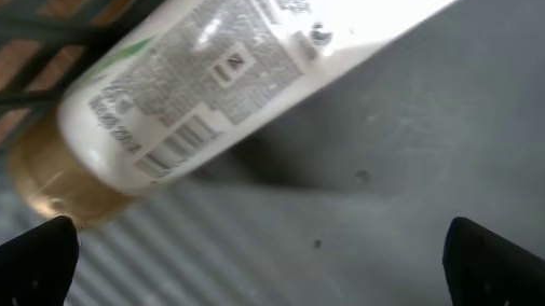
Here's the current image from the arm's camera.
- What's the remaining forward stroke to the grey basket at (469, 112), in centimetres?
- Roughly 6.0cm.
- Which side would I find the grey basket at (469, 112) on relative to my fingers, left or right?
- Going by the photo, right.
